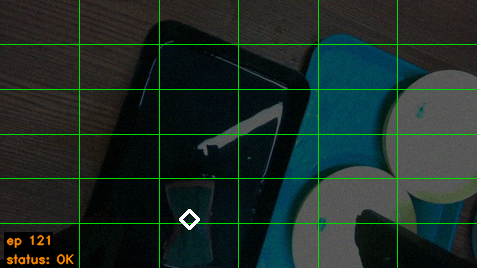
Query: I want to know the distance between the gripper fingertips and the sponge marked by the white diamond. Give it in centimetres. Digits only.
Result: 18.1
